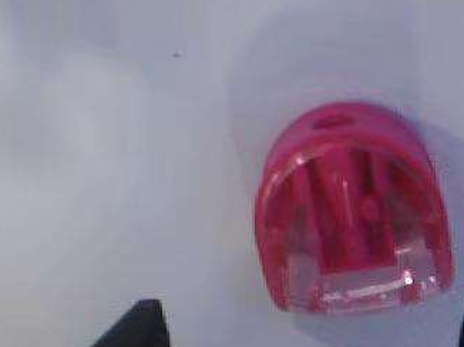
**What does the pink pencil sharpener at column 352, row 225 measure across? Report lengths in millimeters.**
35 mm

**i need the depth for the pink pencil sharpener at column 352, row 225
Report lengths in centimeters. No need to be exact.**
13 cm

